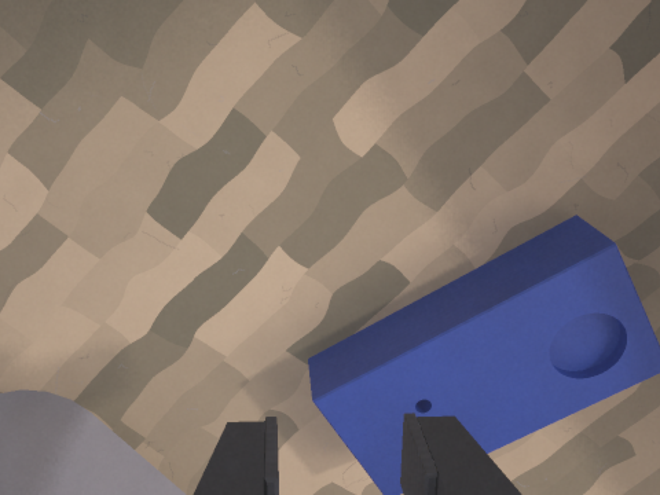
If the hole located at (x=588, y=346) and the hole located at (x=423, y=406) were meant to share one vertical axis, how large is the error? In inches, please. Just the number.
1.8
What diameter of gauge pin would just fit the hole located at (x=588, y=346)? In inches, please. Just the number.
0.8
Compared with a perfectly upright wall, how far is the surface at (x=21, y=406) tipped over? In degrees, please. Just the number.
0
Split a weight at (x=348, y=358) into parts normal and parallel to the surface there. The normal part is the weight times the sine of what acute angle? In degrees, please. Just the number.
0
